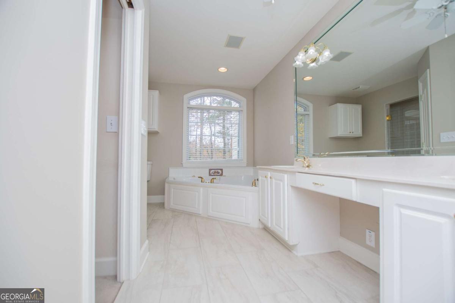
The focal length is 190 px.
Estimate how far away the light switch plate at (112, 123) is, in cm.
145.1
